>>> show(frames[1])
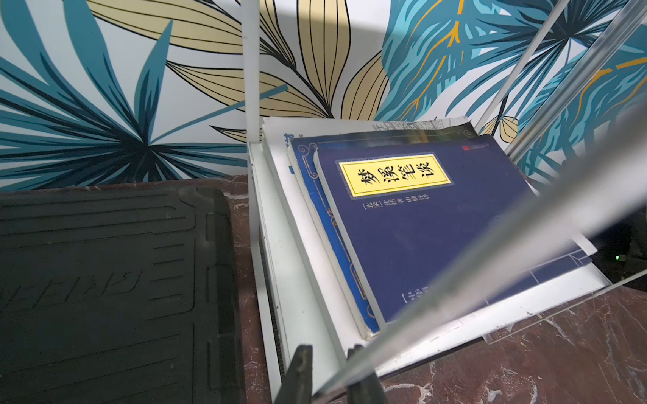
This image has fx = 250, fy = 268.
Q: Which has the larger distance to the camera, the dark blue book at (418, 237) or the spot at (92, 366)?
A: spot at (92, 366)
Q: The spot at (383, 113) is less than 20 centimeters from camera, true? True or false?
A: false
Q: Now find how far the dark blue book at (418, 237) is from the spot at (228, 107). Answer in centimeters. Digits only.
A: 33.8
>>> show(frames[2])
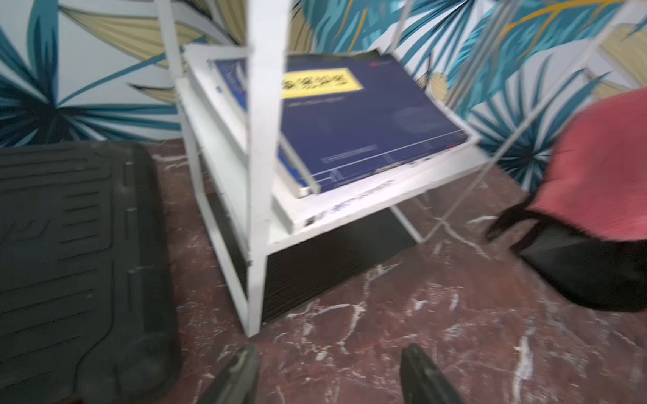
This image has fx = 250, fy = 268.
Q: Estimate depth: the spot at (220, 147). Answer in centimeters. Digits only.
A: 20.6
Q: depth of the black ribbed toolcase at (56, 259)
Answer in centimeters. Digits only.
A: 21.8
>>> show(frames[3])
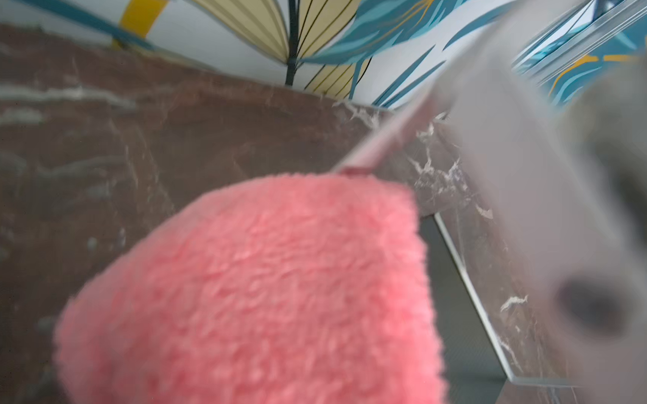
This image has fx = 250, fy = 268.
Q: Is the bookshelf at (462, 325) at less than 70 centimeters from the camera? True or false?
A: true
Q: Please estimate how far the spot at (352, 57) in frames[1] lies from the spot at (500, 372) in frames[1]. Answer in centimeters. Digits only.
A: 47.0
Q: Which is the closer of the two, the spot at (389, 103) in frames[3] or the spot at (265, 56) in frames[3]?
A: spot at (265, 56) in frames[3]
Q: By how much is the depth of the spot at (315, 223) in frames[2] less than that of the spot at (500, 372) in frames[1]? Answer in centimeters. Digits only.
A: 15.2
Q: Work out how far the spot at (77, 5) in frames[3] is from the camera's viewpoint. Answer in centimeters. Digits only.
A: 18.0
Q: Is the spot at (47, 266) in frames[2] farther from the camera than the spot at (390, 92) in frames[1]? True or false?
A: false
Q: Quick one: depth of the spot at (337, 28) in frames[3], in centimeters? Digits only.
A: 27.9
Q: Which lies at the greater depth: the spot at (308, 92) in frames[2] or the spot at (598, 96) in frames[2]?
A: spot at (598, 96) in frames[2]
